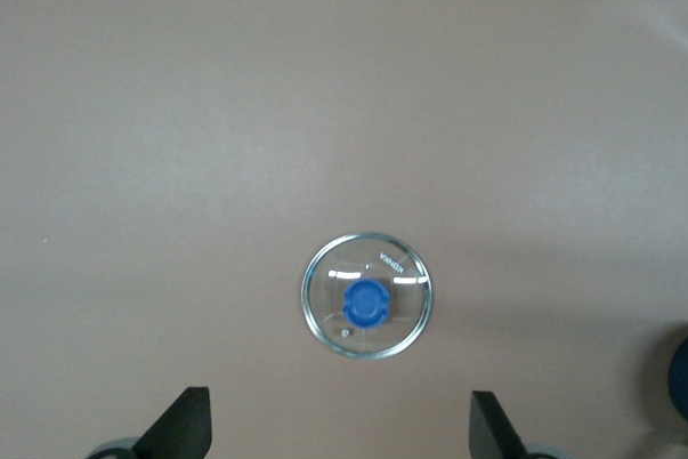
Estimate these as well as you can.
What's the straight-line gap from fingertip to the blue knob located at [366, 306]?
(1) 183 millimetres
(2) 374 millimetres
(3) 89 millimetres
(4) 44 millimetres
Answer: (2)
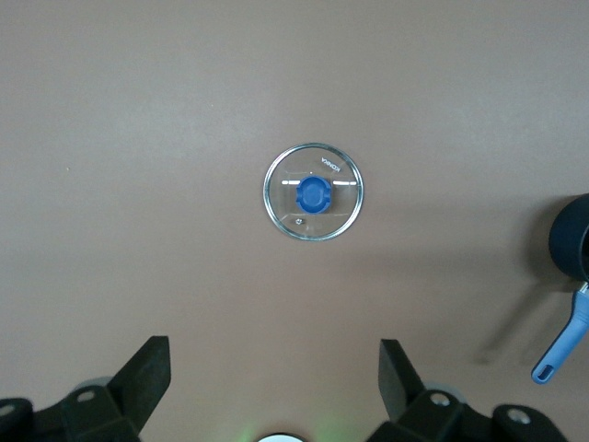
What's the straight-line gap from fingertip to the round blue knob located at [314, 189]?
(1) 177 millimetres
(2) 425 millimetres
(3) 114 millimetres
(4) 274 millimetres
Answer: (2)
